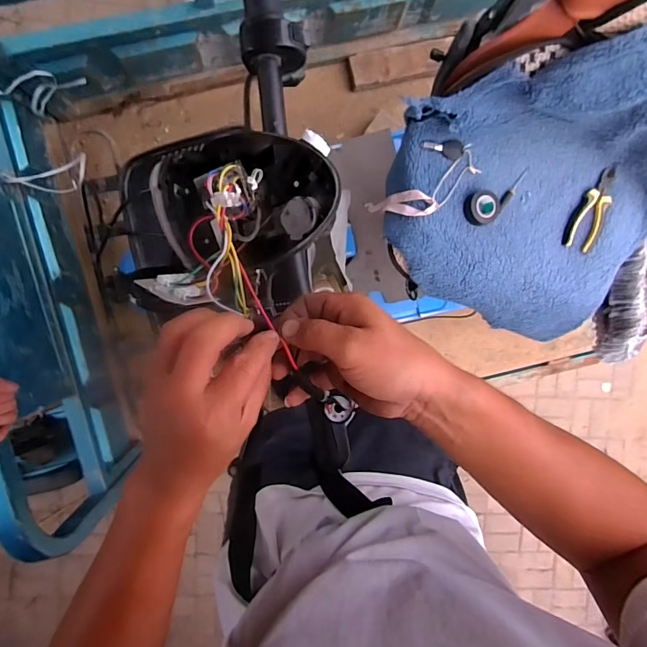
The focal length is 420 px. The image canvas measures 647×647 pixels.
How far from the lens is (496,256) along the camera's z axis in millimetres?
755

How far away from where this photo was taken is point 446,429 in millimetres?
294

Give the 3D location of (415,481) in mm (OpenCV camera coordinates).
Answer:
(117, 203, 537)

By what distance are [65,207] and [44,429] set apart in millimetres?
633

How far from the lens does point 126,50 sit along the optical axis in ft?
3.311

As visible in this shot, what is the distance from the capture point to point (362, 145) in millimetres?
1070

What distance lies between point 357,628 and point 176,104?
133.5cm

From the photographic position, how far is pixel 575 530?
0.314 meters

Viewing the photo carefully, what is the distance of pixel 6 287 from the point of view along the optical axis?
83.9 centimetres

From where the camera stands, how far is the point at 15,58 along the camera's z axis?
3.016ft

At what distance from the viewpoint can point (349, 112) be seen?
4.107 ft

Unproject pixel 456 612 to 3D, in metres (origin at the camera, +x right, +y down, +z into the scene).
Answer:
(0.090, 0.195, 0.282)

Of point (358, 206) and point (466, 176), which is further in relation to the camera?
point (358, 206)

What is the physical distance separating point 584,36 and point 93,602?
0.806 metres

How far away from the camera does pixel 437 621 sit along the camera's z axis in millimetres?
284

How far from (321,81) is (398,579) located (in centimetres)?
129.2

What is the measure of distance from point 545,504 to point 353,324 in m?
0.199

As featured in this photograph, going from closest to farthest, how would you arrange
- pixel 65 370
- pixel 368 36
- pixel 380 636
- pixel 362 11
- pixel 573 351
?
1. pixel 380 636
2. pixel 65 370
3. pixel 362 11
4. pixel 368 36
5. pixel 573 351

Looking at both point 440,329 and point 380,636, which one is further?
point 440,329

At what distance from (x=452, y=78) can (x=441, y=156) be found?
11.8 centimetres

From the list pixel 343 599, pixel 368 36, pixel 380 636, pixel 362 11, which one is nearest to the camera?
pixel 380 636

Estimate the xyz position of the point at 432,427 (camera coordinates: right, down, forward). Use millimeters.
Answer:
(77, 74, 297)

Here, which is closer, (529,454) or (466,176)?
(529,454)
